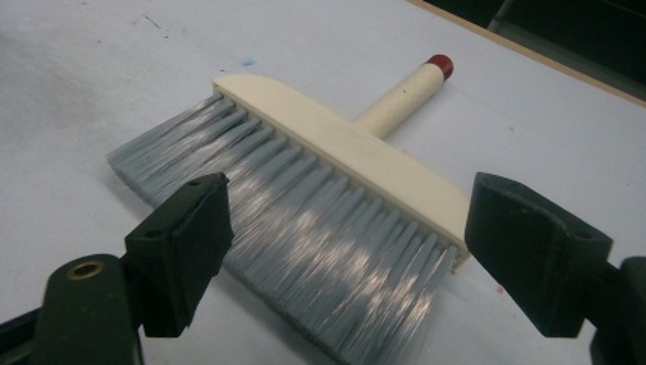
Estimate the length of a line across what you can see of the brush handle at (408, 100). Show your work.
True size ~ 2.1 cm
Edges: (397, 86), (416, 109)
Apparent size = sqrt((416 - 397)**2 + (109 - 86)**2) = 30 px
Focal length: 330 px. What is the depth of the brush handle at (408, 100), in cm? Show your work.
Depth = focal length * true size / apparent size = 330 * 2.1 / 30 = 23.1 cm
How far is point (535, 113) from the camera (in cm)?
28.5
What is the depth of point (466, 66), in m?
0.318
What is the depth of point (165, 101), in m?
0.198
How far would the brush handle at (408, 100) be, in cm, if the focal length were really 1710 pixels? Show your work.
Depth = focal length * true size / apparent size = 1710 * 2.1 / 30 = 119.7 cm
